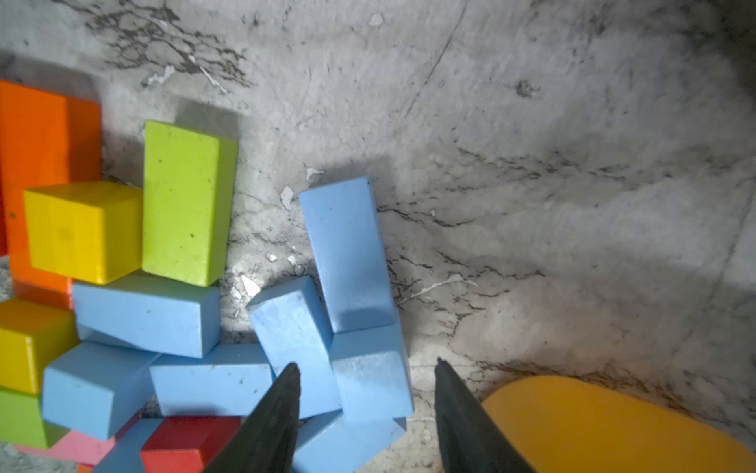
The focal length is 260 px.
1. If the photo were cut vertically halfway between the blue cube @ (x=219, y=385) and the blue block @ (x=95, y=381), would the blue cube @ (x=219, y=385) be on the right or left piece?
Right.
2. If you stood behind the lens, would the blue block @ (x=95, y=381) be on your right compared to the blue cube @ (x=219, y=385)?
No.
